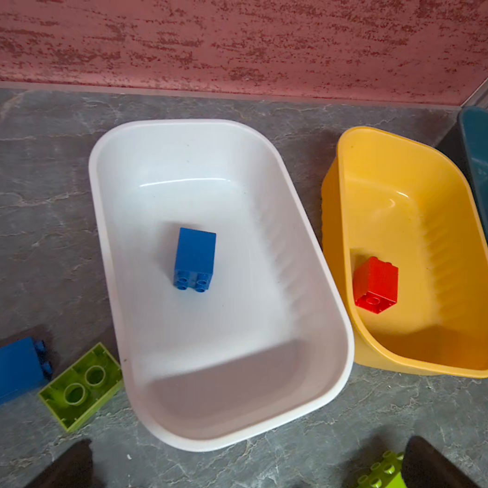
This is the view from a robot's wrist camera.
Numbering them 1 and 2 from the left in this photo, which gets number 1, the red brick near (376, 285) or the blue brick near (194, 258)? The blue brick.
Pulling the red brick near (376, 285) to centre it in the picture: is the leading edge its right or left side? Left.
